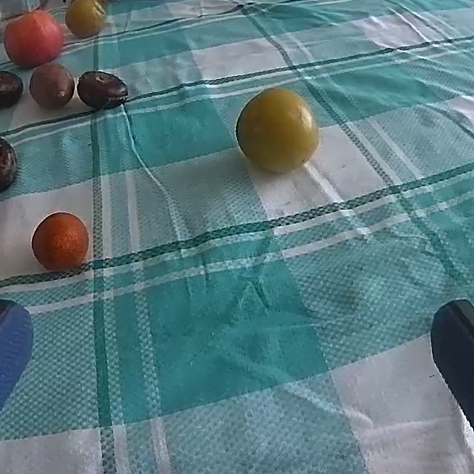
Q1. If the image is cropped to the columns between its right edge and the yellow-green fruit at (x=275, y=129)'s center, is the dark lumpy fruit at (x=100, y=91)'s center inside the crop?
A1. no

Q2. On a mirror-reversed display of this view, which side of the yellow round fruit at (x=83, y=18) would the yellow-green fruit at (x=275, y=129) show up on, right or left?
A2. left

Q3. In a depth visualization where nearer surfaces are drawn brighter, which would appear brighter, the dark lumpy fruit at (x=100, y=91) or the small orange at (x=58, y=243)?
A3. the small orange

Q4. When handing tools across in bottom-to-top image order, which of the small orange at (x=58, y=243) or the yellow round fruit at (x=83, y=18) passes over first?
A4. the small orange

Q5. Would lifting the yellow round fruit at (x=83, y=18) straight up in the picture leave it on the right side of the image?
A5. no

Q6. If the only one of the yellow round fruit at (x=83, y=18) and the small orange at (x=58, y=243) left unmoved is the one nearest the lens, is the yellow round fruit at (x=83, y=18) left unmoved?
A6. no

